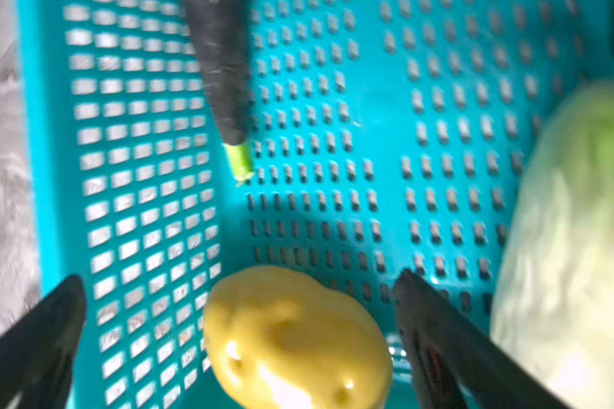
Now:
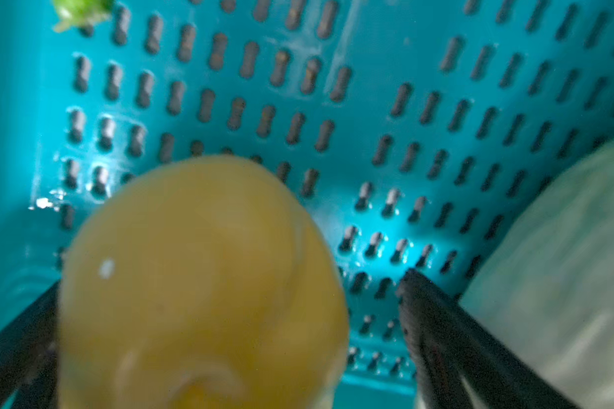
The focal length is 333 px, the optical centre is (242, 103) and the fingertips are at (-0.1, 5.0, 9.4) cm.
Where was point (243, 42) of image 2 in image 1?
[312, 166]
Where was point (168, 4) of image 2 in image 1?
[276, 160]
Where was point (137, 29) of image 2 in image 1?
[267, 175]
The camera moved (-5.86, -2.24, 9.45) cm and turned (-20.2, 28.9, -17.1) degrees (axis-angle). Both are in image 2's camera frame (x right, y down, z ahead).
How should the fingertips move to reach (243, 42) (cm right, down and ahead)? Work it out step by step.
In image 1: (312, 166)
Lens distortion: small
With the camera's turn undone = (312, 166) rotated by (20.2, -28.9, 17.1) degrees = (137, 39)
Shift in x = 137 - 243 = -106 px
Pixels from centre = 137 - 242 = -105 px
Depth = (focal length * move right - pixels from centre * move ahead) / shift = (333 * (-5.86) - (-105) * 9.45) / (-106) = (-1951.38 - (-992.25)) / (-106) = -959.13 / (-106) = 9.0 cm
Right of the camera = (x - centre x) * depth / focal length = (243 - 242) * 9.0 / 333 = 0.0 cm
Down from the camera = (y - centre y) * depth / focal length = (42 - 103) * 9.0 / 333 = -1.6 cm
From the fingertips = (right, down, depth) - fingertips = (0.0, -1.6, 9.0) - (-0.1, 5.0, 9.4) = (0.1, -6.6, -0.4) cm
Between the fingers? no
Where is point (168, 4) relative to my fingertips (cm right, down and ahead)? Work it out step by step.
In image 1: (276, 160)
Lens distortion: small
With the camera's turn undone = (276, 160) rotated by (20.2, -28.9, 17.1) degrees = (99, 21)
Shift in x = 99 - 168 = -69 px
Pixels from centre = 99 - 242 = -143 px
Depth = (focal length * move right - pixels from centre * move ahead) / shift = (333 * (-5.86) - (-143) * 9.45) / (-69) = (-1951.38 - (-1351.35)) / (-69) = -600.03 / (-69) = 8.7 cm
Right of the camera: about -1.9 cm
Down from the camera: about -2.4 cm
From the fingertips = (right, down, depth) - fingertips = (-1.9, -2.4, 8.7) - (-0.1, 5.0, 9.4) = (-1.8, -7.4, -0.7) cm
Between the fingers? no
